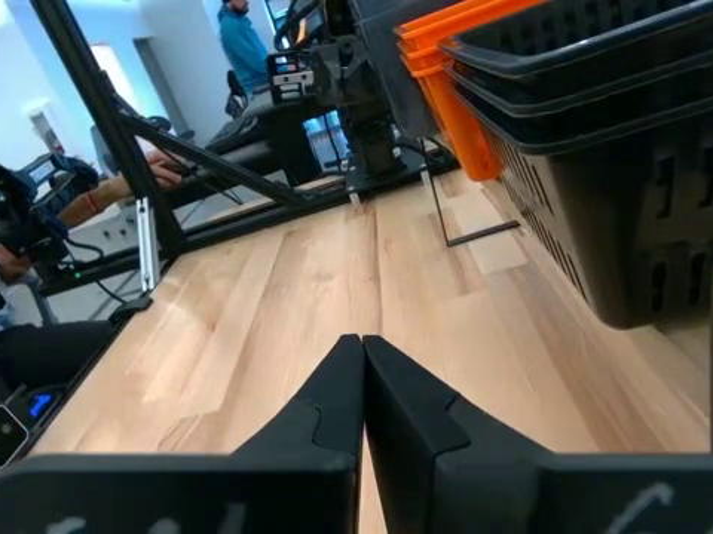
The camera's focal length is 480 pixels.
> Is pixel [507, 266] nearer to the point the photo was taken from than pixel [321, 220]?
Yes
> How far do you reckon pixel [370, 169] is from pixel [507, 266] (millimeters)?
341 mm
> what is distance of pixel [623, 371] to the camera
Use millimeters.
304 mm
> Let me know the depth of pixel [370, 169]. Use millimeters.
727 mm
